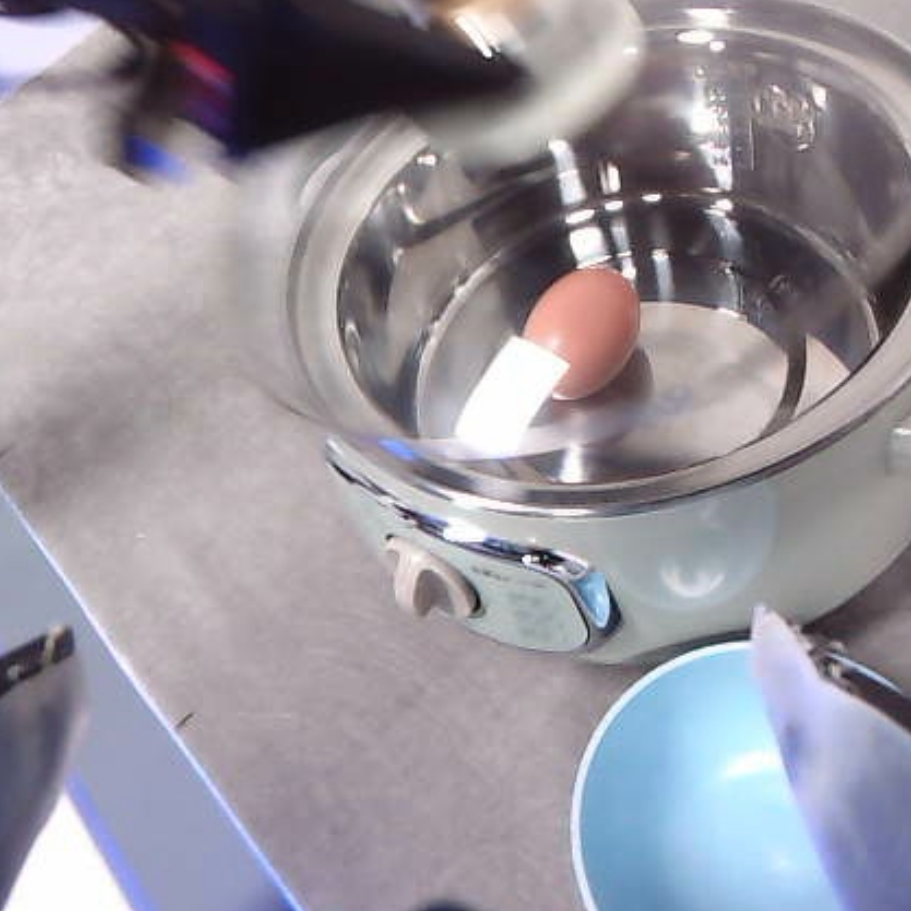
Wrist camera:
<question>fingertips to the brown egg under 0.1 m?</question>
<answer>Nope.</answer>
